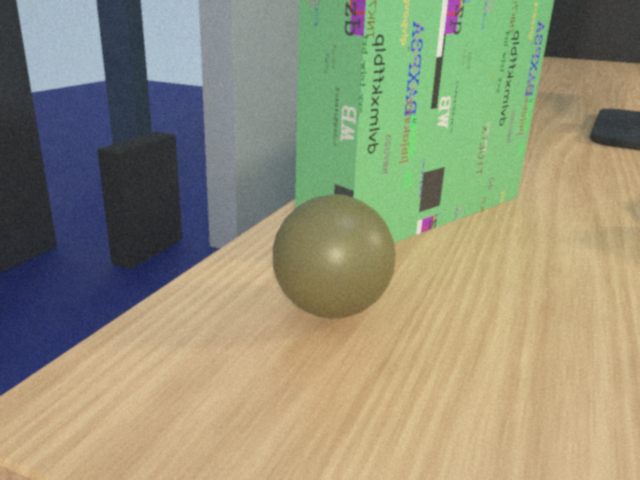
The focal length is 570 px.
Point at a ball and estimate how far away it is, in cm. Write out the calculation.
Pixel: (334, 256)
Endpoints: (334, 194), (334, 318)
Apparent span = 318 - 194 = 124 px
True span ≈ 5.8 cm
Distance from the camera = focal length · true span / apparent span = 570 · 5.8 / 124 = 26.7 cm
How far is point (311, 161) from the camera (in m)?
0.349
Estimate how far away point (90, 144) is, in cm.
344.8
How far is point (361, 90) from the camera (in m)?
0.305
